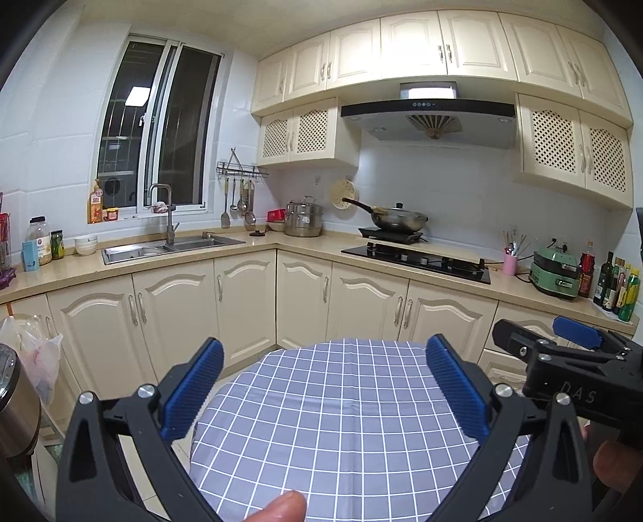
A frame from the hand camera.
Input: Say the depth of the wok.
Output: approximately 1.25 m
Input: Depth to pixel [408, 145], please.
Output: approximately 1.44 m
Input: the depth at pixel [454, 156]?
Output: approximately 1.27 m
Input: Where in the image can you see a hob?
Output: [418, 259]
